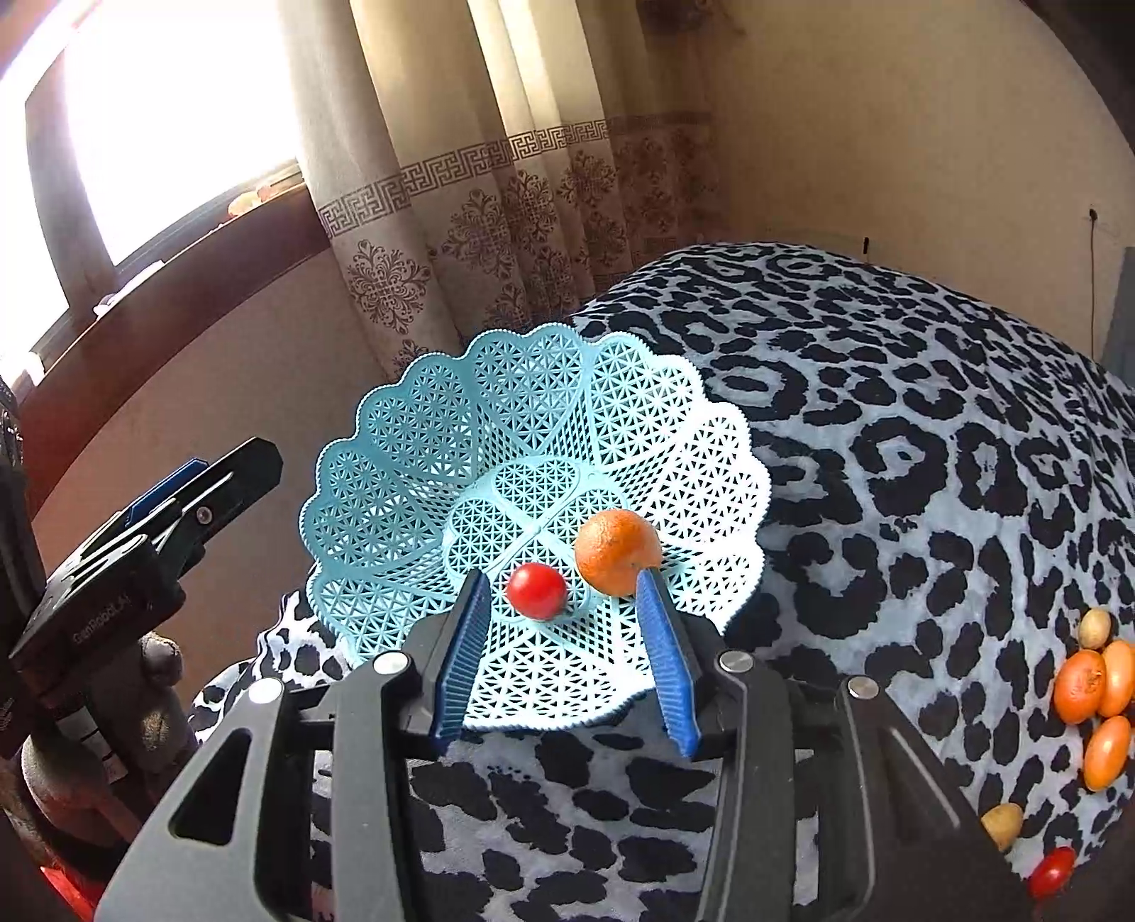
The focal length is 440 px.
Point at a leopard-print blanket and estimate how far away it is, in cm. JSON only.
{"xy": [923, 440], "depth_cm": 21.1}
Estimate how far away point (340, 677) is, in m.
0.177
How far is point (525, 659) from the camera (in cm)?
18.0
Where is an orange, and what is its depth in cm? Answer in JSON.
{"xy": [616, 552], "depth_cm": 18.6}
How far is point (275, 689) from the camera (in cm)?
6.2
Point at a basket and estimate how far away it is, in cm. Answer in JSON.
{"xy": [398, 482], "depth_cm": 23.5}
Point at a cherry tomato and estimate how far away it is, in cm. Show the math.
Pixel: (538, 591)
Opposite edges: (507, 581), (566, 601)
Size in the image = √((566 − 507)² + (601 − 581)²) = 62 px
Physical size ≈ 2.7 cm
Depth = focal length × physical size ÷ size in the image = 440 × 2.7 ÷ 62 = 19.2 cm
